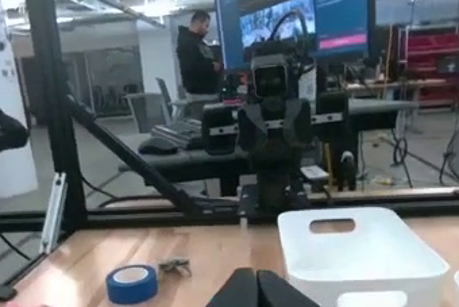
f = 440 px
The blue tape roll sideways from the fingers: how far? Report lengths in centimetres. A rough figure will do. Spell it out.
left by eleven centimetres

Project the fingertip-to-blue tape roll vector onto the approach axis: how long is it? Report lengths in centimetres. A rough figure will do. Spell it out.
thirty-seven centimetres

